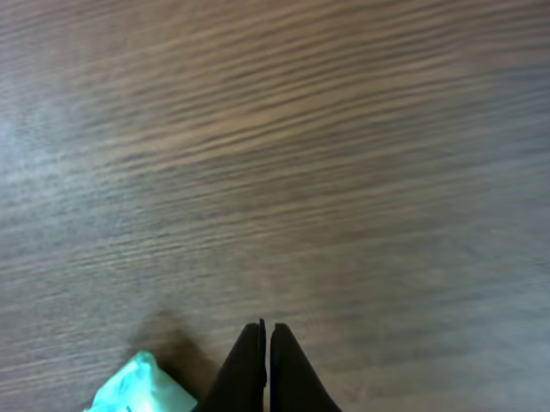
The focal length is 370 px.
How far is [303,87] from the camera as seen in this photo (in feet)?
0.39

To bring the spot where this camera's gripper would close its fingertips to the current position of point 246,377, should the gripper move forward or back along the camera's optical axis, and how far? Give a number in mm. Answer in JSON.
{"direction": "back", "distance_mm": 30}

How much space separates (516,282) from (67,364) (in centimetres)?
16.4

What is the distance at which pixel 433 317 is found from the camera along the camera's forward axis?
0.13 m

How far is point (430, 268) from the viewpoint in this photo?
128 mm

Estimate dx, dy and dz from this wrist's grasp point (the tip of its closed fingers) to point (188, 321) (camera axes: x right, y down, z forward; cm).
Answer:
(-2.9, 0.7, 3.8)

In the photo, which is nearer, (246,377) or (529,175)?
(246,377)

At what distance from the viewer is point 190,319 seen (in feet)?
0.43

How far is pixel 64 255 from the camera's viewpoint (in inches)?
5.10

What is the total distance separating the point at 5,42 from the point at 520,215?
18.0cm

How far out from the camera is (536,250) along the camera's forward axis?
0.13 metres

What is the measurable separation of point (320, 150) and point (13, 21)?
10.8 centimetres

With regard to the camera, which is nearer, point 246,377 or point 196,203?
point 246,377

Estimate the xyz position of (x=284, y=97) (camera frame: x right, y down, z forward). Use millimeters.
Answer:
(3, -35, 120)

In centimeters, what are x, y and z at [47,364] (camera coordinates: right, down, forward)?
(-8.5, 5.9, 13.6)

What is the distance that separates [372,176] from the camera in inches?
4.87

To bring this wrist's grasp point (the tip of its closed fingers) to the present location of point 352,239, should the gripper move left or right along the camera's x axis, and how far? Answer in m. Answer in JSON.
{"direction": "right", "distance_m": 0.028}

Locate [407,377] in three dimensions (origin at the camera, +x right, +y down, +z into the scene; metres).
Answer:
(0.048, 0.062, 0.135)

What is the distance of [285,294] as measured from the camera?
131 millimetres

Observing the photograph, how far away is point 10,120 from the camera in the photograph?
0.12m

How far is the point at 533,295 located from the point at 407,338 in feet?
0.15

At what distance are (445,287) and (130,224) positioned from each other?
0.364 ft

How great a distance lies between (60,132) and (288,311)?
0.326ft

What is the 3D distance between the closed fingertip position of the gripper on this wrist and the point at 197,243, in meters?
0.05
